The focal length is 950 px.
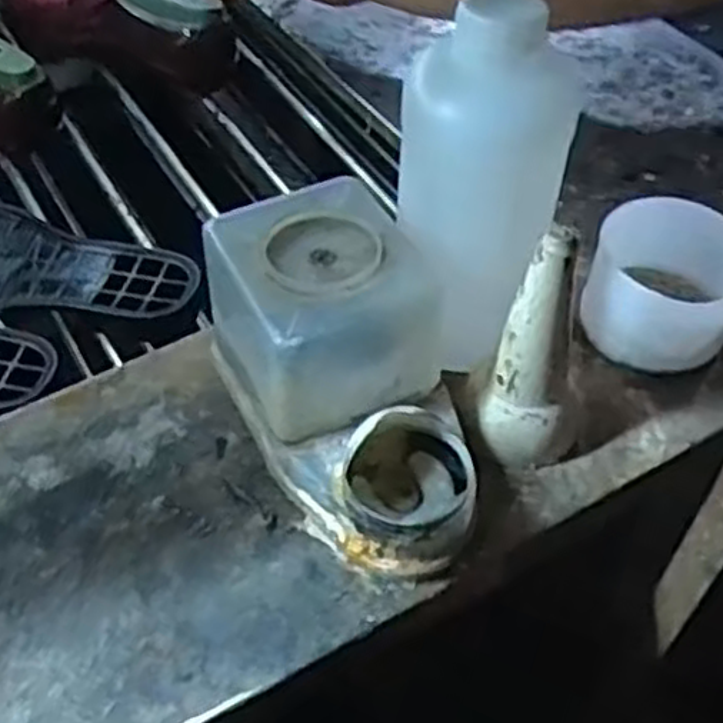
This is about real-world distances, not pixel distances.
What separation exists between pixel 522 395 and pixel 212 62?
0.522 meters

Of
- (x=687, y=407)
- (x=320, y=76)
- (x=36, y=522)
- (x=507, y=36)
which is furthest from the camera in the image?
(x=320, y=76)

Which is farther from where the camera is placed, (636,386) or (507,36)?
(636,386)

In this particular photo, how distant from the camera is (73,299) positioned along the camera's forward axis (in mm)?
697

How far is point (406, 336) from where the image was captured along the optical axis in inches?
19.97

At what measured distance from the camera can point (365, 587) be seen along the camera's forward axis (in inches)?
20.04

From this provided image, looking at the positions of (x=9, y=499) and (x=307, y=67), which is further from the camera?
(x=307, y=67)

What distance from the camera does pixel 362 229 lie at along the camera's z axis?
519 millimetres

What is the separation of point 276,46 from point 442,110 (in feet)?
1.435

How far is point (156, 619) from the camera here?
1.632 ft

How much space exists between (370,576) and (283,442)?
0.087m

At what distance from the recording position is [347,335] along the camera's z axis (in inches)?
19.18

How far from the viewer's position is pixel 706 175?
29.27 inches

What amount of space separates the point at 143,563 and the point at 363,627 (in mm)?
125

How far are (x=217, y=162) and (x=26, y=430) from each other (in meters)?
0.479

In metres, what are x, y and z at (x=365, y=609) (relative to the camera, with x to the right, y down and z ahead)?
(0.001, 0.130, 0.503)

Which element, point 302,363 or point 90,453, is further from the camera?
point 90,453

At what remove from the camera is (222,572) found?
1.684ft

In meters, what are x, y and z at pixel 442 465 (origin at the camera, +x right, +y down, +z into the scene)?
(0.044, 0.057, 0.532)

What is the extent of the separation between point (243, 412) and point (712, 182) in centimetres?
40.9

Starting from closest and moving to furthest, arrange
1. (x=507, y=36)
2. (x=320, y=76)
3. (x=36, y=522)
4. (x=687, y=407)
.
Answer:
(x=507, y=36), (x=36, y=522), (x=687, y=407), (x=320, y=76)

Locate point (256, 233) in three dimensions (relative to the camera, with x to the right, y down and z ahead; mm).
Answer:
(-58, -70, 520)

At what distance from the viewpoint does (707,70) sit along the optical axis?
847 millimetres
